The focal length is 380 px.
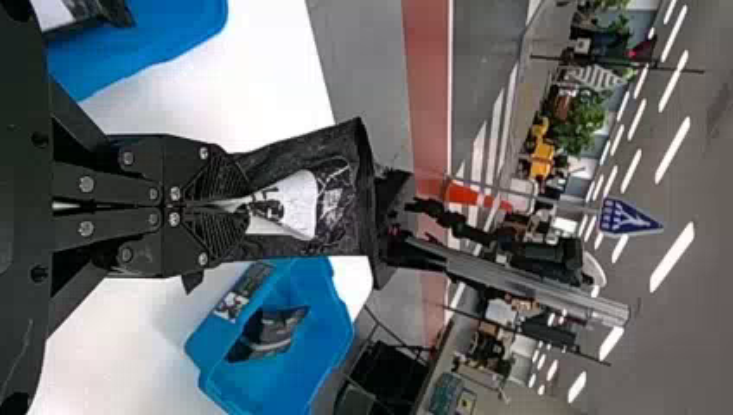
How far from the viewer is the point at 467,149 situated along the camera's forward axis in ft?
15.514

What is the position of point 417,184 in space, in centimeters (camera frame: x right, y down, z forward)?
(46.0, -19.9, 341.1)

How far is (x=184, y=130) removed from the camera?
39.4 centimetres

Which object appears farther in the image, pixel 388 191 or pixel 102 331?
pixel 388 191

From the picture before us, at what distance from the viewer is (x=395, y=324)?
3.936m

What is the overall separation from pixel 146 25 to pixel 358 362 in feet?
9.990

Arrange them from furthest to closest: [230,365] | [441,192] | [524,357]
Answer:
[524,357] > [441,192] > [230,365]

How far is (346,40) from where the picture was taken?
75.81 inches

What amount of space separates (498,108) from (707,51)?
3.478m

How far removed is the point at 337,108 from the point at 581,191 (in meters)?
11.414

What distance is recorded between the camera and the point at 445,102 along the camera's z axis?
11.565 ft

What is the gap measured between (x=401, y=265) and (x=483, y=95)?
334.3cm

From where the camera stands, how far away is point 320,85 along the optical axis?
57.6 centimetres

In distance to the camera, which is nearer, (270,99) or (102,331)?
(102,331)

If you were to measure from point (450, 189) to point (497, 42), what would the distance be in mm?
2077

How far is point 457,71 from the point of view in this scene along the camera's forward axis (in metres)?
3.599

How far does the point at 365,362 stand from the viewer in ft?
9.620

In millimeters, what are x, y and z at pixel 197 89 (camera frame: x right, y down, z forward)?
(-180, -125, 396)

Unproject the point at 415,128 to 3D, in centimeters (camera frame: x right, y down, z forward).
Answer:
(39.8, -63.0, 304.8)

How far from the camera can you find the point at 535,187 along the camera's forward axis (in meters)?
9.033

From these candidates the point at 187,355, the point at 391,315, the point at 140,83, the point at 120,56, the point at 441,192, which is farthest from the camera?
the point at 441,192

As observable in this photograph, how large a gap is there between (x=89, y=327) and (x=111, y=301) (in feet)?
0.094
